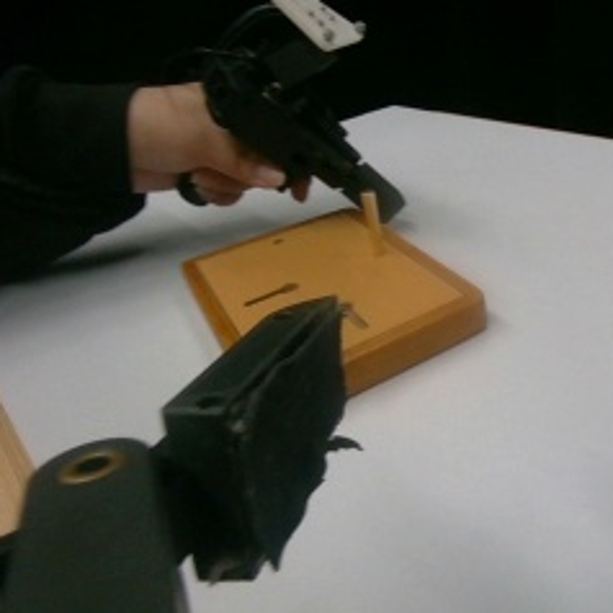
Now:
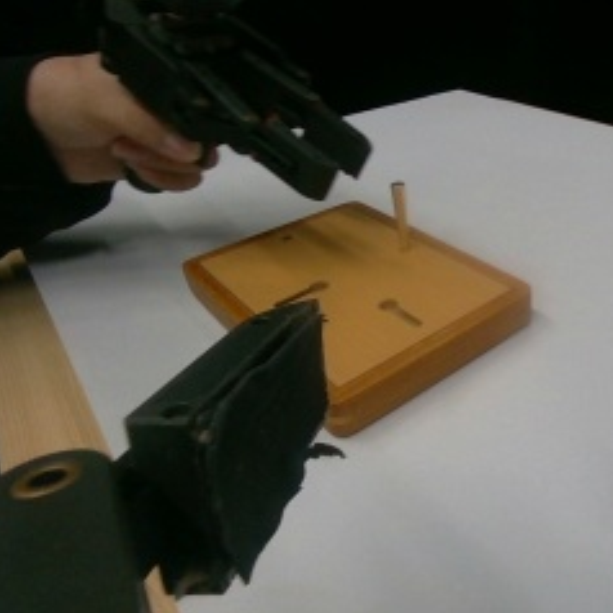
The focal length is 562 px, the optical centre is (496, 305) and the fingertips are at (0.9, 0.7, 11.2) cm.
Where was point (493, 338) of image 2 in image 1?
[441, 343]
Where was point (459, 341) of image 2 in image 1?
[401, 344]
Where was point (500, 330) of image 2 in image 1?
[451, 336]
